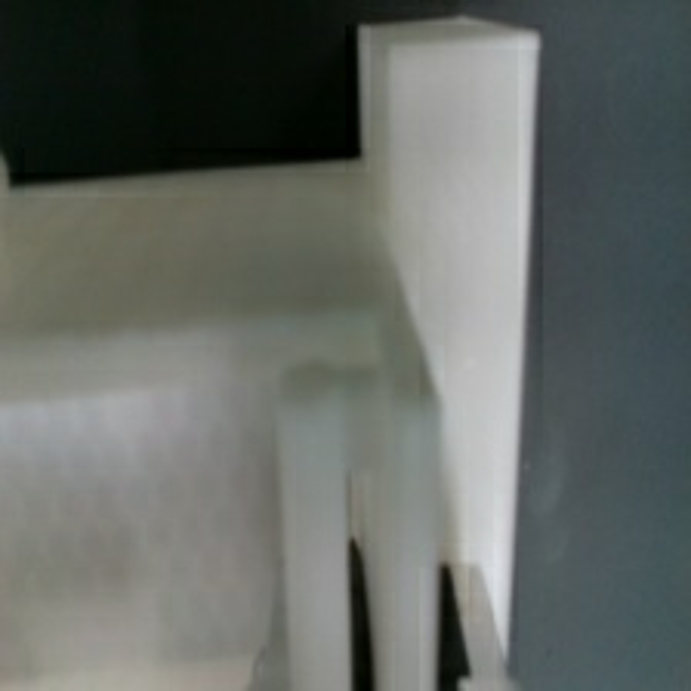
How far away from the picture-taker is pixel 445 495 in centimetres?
7.9

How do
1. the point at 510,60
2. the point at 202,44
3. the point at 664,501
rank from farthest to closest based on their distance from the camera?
the point at 664,501, the point at 202,44, the point at 510,60

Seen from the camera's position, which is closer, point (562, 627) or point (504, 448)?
point (504, 448)

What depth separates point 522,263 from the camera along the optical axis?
7.2cm

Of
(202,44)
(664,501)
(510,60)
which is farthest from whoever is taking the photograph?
(664,501)

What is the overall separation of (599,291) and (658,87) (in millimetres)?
26

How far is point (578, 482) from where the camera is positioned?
121 millimetres

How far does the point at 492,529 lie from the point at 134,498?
72mm

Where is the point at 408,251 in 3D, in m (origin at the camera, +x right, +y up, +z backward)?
(0.008, 0.007, -0.070)

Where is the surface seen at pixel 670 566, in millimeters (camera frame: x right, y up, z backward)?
(85, -34, -130)

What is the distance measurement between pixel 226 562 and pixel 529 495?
72 millimetres

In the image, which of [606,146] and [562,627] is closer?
[606,146]

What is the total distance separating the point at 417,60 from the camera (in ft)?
0.213

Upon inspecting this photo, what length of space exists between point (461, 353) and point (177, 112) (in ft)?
0.190

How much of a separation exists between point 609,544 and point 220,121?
11.1 centimetres

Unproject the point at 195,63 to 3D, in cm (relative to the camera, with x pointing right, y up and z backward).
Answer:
(-2.8, 2.9, -9.0)

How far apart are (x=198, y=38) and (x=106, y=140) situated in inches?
0.81

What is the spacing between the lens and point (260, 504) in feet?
0.343

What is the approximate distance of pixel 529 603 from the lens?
4.99 inches

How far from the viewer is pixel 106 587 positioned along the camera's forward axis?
0.106 metres

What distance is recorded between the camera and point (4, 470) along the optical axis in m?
0.100

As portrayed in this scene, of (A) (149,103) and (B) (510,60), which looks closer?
(B) (510,60)

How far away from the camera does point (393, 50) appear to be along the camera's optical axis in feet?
0.212
